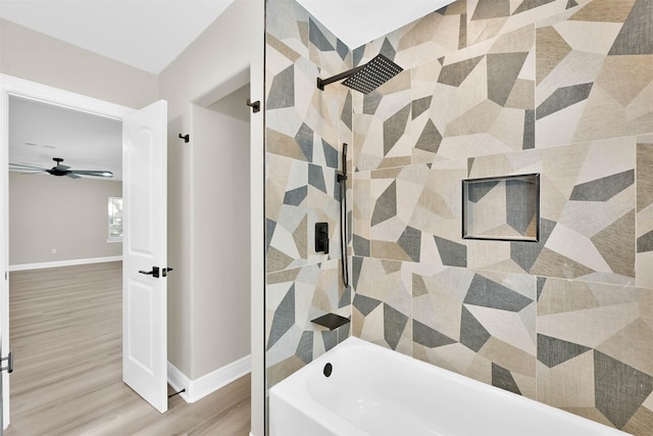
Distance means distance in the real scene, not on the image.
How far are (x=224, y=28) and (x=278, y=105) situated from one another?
0.69 meters

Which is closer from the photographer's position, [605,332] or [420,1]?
[605,332]

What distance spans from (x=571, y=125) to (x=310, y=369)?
1830mm

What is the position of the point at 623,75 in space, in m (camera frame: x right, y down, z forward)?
(1.27, -0.61, 1.14)

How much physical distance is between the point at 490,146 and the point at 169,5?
6.65ft

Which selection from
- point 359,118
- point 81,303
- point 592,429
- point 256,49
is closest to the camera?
point 592,429

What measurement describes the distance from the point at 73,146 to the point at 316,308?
170 inches

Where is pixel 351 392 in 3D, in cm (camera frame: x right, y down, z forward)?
(16, 112, 171)

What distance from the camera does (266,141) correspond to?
58.0 inches

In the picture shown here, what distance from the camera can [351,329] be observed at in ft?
6.73

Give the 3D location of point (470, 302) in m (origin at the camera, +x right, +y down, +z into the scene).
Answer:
(0.82, 0.48, 1.51)

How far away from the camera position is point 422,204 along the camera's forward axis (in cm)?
167

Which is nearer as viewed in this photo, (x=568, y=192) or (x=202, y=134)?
(x=568, y=192)

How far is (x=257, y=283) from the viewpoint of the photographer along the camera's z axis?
150 centimetres

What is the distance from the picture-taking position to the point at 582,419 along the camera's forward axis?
46.8 inches

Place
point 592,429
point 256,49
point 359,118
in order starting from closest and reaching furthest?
point 592,429, point 256,49, point 359,118

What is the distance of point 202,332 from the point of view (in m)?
2.07

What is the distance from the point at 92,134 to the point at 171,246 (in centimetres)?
211

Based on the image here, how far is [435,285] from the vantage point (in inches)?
64.1

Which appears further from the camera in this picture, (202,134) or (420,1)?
(202,134)

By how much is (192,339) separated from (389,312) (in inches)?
58.4

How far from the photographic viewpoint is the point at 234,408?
6.31ft

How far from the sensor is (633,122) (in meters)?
1.12
